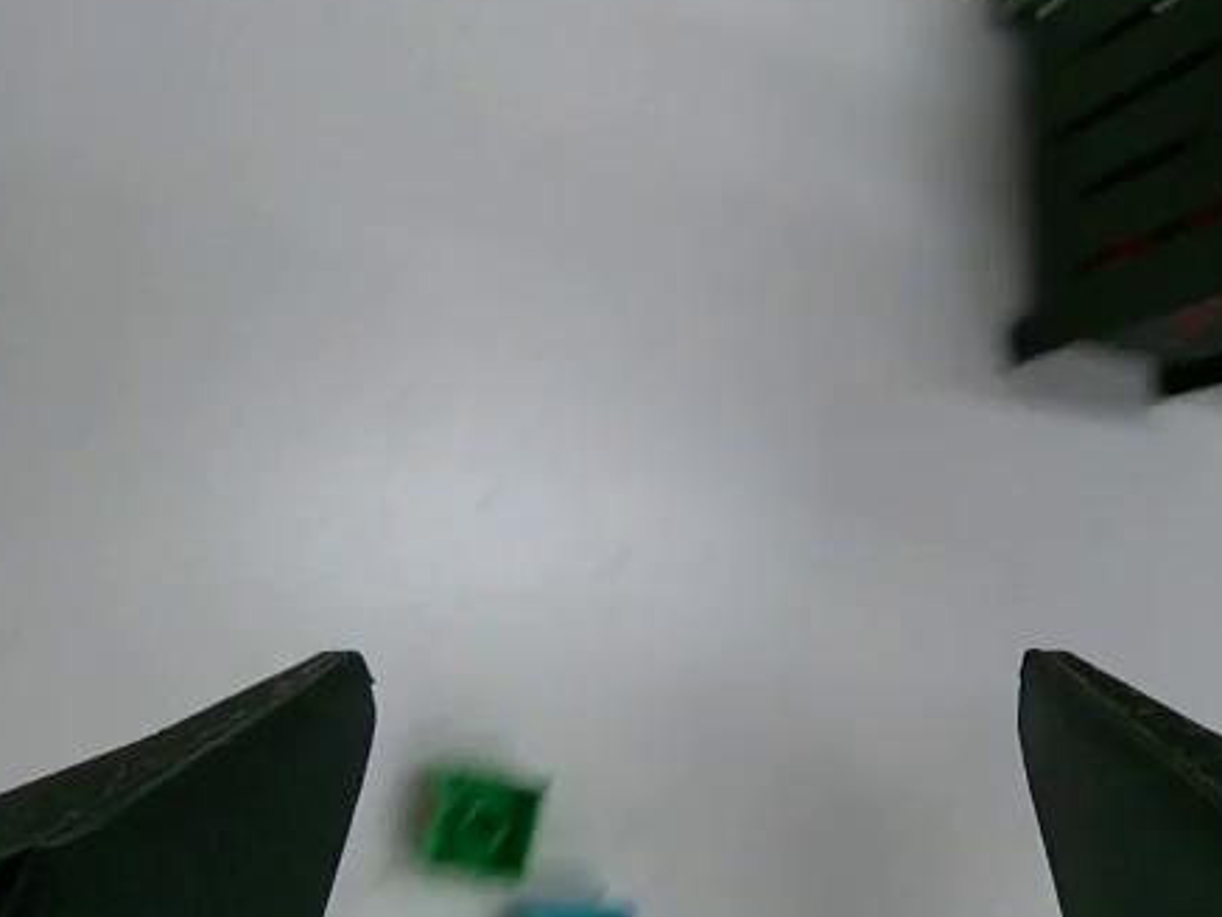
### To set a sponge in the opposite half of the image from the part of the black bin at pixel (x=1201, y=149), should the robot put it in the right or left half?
Left.

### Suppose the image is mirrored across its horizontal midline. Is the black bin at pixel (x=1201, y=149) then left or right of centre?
Right.

